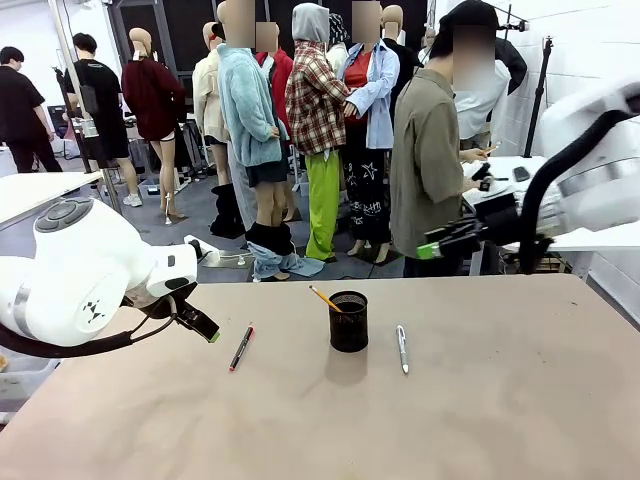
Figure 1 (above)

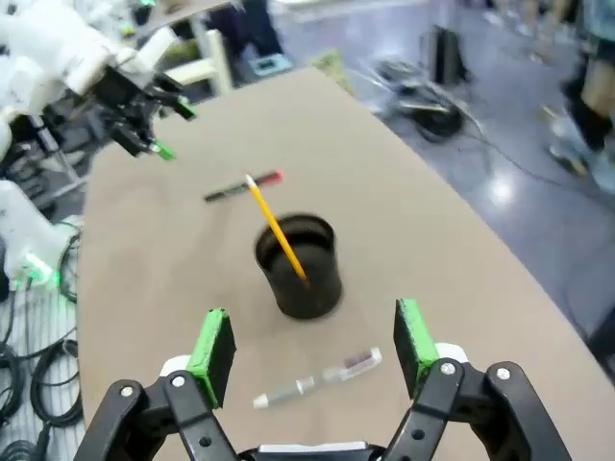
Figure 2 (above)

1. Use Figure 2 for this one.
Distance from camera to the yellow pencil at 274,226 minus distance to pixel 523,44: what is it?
Depth difference is -2.396 m.
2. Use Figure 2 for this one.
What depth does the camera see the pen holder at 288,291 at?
0.339 m, roughly.
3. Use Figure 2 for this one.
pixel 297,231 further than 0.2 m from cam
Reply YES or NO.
YES
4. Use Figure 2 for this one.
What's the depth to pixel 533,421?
Depth: 0.071 m.
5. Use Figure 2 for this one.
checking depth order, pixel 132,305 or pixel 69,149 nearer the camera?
It's pixel 132,305.
